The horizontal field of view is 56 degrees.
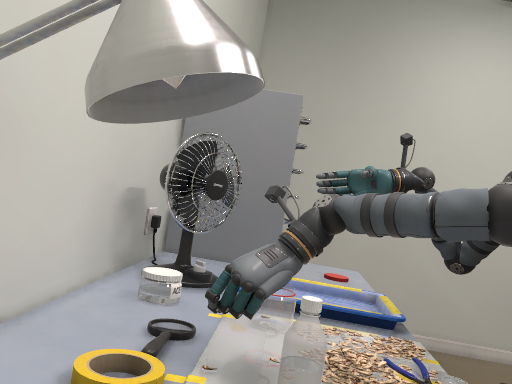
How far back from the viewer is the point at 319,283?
1361 millimetres

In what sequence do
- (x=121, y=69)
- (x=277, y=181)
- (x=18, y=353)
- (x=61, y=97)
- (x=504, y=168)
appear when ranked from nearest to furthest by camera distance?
(x=121, y=69) < (x=18, y=353) < (x=61, y=97) < (x=277, y=181) < (x=504, y=168)

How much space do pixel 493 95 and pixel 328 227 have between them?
351.9cm

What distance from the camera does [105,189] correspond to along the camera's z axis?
1117 mm

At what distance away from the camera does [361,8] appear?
3.769 metres

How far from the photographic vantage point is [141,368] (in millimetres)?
638

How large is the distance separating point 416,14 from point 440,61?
1.353ft

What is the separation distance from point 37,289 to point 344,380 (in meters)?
0.563

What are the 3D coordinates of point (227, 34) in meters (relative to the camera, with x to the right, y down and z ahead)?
(-0.020, -0.109, 0.333)

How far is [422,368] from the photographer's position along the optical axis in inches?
31.93

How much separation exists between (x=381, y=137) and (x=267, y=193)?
313.8 centimetres

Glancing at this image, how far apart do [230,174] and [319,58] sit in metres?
2.703

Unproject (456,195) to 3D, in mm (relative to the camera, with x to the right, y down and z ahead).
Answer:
(251, 4, 600)

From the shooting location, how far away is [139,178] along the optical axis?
1.349m

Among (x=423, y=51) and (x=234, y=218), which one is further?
(x=423, y=51)

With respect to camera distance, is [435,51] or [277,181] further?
[435,51]

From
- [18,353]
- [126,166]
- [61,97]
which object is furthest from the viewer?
[126,166]

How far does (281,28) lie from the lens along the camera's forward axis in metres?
3.815

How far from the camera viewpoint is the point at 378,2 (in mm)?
3759

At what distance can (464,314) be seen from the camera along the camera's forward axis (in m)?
3.699

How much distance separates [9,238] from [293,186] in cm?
312.1

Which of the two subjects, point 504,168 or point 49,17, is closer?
point 49,17

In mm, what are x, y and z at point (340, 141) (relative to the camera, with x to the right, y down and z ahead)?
(665, -398, 3776)
